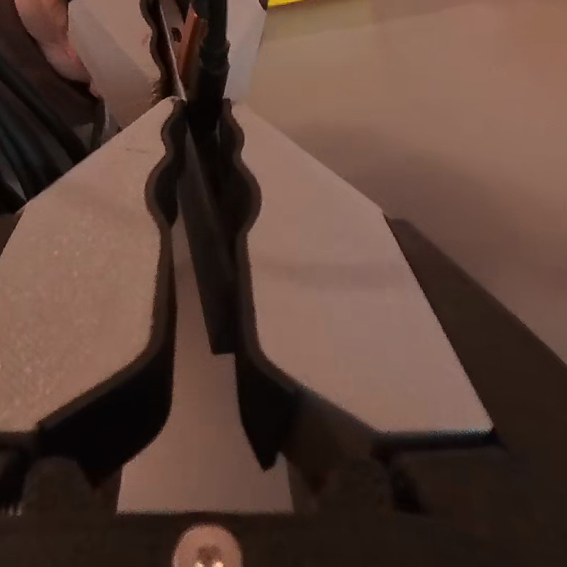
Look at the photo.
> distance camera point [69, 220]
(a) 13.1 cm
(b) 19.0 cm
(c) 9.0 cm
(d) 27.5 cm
(c)
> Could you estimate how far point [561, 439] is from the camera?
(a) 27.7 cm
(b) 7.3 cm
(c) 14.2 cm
(b)
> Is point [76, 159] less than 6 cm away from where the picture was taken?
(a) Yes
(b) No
(b)
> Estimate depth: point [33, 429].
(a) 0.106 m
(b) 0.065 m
(b)
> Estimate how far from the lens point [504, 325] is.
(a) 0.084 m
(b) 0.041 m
(a)
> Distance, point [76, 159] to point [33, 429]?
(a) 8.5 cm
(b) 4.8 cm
(a)
